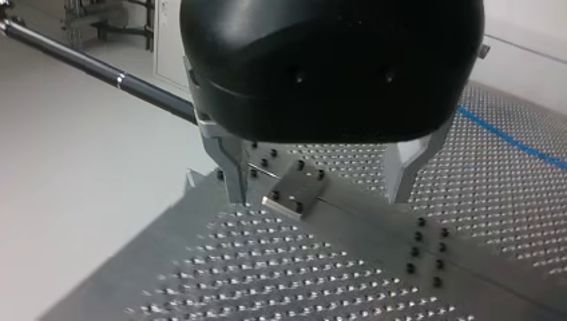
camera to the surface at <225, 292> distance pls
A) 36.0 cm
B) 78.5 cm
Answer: A) 36.0 cm
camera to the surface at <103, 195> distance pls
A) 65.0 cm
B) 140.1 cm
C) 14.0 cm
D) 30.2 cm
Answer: B) 140.1 cm
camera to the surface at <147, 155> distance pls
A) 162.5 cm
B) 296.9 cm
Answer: A) 162.5 cm
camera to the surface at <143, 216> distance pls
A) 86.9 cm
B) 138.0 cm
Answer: B) 138.0 cm
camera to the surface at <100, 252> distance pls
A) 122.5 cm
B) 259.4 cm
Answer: A) 122.5 cm
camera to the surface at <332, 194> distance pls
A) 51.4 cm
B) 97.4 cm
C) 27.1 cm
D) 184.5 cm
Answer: A) 51.4 cm
